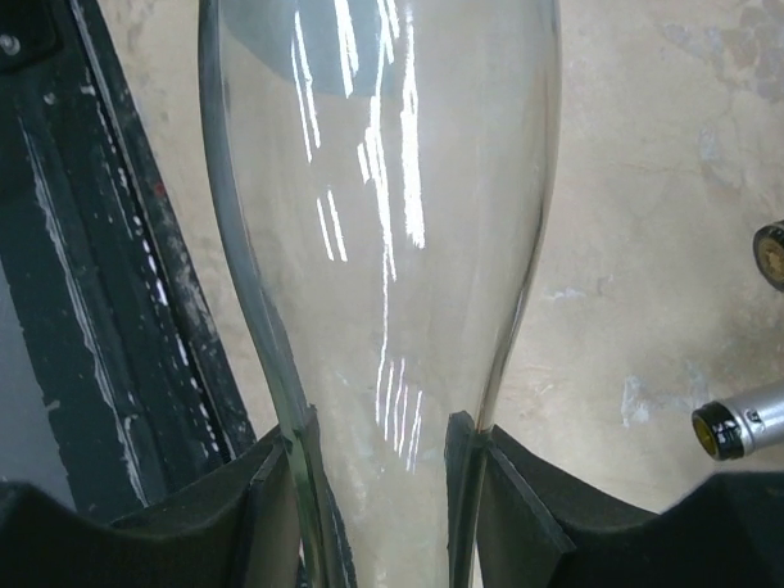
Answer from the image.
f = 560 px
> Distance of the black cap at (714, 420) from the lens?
271 mm.
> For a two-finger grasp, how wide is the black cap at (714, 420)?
20 mm.
